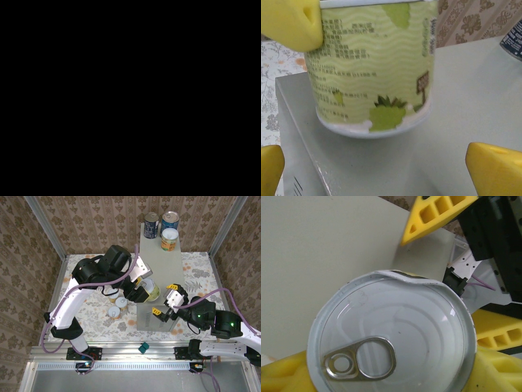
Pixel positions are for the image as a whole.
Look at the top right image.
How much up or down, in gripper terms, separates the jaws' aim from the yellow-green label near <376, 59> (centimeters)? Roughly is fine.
up 5 cm

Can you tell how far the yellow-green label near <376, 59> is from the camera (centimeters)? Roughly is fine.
about 7 cm

